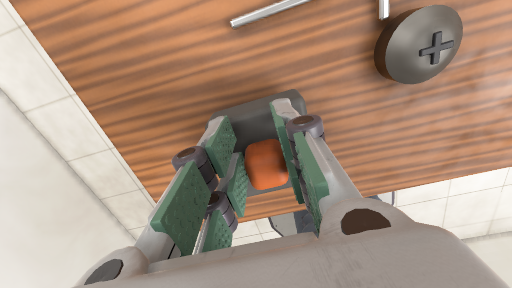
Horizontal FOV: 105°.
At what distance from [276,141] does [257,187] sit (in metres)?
0.038

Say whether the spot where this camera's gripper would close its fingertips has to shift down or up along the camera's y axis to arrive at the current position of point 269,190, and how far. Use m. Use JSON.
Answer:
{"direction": "down", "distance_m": 0.037}

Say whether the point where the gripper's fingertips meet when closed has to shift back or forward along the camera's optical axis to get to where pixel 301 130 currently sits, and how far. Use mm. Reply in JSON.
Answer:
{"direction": "back", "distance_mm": 49}

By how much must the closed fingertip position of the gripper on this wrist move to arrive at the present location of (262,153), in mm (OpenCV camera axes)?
(3, 1, 10)

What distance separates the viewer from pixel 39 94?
0.954m

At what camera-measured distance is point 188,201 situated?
0.074 meters

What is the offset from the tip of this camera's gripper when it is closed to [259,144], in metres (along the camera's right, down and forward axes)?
(0.001, -0.005, 0.023)

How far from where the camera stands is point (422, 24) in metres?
0.142

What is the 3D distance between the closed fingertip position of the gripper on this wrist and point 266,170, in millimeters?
16

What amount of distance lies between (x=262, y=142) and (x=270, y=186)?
3.4cm

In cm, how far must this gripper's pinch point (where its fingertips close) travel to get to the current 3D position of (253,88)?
8.4

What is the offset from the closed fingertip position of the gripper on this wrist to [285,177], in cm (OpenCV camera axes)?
(2.0, 1.9, 1.3)

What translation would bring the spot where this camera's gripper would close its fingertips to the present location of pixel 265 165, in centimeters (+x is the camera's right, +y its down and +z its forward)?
(0.5, 0.9, 0.7)

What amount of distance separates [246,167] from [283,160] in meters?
0.026

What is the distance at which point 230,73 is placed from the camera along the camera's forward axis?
7.19 inches

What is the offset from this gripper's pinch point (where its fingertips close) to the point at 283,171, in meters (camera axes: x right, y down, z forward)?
(0.018, 0.014, 0.010)

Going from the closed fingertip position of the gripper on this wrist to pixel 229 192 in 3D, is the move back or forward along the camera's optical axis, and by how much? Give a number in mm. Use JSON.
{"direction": "back", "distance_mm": 20}

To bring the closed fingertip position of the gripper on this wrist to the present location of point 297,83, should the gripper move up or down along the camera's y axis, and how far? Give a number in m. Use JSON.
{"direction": "up", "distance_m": 0.062}

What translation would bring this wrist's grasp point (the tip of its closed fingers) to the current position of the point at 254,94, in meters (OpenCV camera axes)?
(-0.003, -0.053, 0.062)

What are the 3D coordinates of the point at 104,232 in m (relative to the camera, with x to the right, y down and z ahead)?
(-0.954, 0.557, 1.245)
